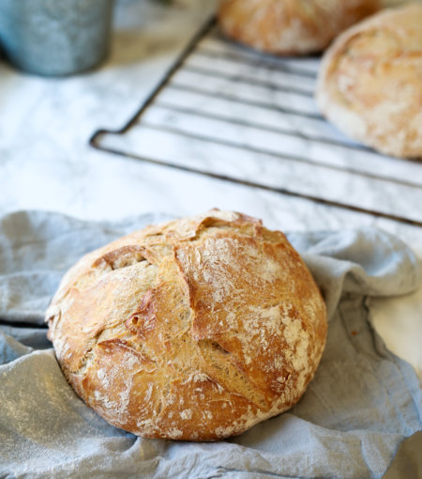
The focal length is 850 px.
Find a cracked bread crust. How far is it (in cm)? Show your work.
Location: (189, 328)
Opposite edges: (52, 339), (324, 314)
Size in the image = √((324 - 52)² + (339 - 314)²) = 273 px
Actual size ≈ 19.0 cm
Depth = focal length × actual size / size in the image = 850 × 19.0 / 273 = 59.2 cm
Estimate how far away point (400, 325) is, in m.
0.716
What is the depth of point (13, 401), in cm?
58.4
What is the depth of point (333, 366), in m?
0.659
